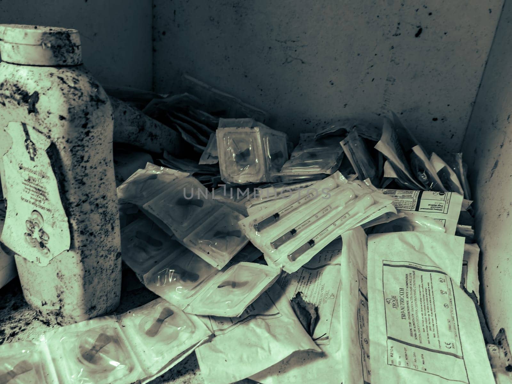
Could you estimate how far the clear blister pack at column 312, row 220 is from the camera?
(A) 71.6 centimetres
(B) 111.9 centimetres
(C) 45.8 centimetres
A
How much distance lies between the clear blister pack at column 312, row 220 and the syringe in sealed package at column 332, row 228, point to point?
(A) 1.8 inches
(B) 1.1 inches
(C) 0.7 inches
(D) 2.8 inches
B
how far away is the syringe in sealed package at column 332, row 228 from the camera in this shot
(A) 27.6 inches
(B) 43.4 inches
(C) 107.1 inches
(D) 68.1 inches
A
